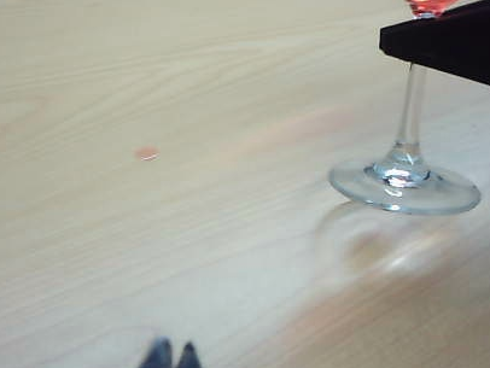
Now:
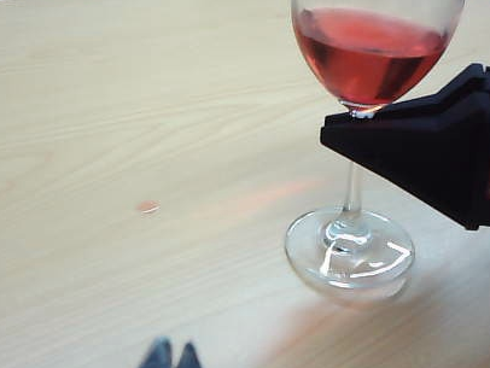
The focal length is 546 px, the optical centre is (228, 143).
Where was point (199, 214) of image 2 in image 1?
[201, 161]
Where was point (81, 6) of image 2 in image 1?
out of view
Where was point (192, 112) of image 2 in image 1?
[194, 58]
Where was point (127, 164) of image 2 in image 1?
[126, 110]
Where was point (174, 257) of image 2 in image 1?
[175, 204]
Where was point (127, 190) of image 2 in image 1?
[126, 136]
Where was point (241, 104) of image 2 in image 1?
[245, 49]
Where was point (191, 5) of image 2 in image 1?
out of view
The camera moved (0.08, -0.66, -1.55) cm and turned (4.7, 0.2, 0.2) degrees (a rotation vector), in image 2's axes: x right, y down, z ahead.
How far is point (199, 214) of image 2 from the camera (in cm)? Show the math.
Match in image 1: (201, 161)
Lens distortion: small
With the camera's turn undone = (201, 161) rotated by (-4.7, -0.2, -0.2) degrees = (199, 206)
Parallax in y = 206 − 214 = -8 px, too small to triangulate
Depth by eye ≈ 35.9 cm
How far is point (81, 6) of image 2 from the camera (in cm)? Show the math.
Match in image 1: out of view, so can't triangulate
Depth by eye ≈ 70.7 cm
